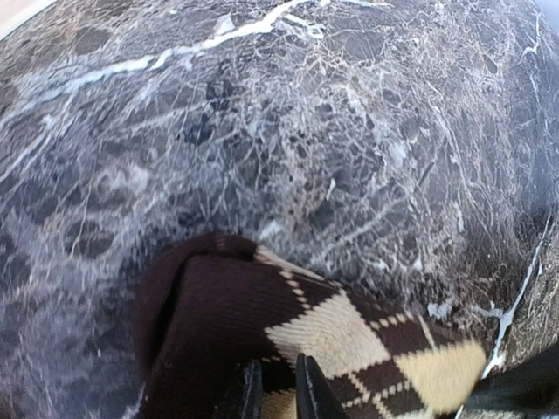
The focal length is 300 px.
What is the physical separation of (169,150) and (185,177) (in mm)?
12

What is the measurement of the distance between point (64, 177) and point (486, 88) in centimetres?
24.1

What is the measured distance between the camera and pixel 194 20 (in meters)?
0.110

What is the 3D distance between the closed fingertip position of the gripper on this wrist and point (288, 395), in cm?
1.4

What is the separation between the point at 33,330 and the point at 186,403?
65mm

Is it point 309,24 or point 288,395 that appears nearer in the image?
point 288,395

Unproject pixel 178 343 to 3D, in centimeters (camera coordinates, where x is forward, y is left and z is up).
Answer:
(8.5, 2.9, -4.2)

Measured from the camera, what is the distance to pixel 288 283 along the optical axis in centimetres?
9.8

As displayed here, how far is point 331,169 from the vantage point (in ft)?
0.386

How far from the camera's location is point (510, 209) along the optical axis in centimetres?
14.8

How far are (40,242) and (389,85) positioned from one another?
166mm

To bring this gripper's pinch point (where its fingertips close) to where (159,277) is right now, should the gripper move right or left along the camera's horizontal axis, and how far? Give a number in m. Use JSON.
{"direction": "left", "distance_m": 0.040}

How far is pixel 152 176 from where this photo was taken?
100 mm

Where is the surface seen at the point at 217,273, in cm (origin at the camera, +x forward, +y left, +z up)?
(9.2, 1.7, -2.0)

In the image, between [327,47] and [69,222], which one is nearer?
[69,222]

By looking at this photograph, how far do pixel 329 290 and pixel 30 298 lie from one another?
113 millimetres

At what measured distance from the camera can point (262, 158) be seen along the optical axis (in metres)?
0.111

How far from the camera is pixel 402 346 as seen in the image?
0.099 meters

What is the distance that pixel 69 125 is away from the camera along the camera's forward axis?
3.68 inches

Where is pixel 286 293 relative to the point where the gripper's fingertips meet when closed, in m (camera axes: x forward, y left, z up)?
(0.005, -0.003, 0.025)

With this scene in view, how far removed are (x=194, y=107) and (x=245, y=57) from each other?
32 mm

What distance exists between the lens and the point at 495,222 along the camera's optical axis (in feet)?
0.469

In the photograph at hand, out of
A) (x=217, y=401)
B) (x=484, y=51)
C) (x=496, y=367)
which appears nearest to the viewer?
(x=217, y=401)

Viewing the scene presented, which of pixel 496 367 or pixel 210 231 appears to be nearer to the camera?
pixel 210 231

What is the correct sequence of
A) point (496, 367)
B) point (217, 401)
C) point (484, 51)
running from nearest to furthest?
point (217, 401) → point (496, 367) → point (484, 51)

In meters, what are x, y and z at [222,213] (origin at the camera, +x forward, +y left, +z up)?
(0.105, 0.018, -0.001)

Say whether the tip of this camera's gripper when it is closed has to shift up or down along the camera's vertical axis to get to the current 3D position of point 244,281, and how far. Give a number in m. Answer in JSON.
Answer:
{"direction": "up", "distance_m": 0.029}
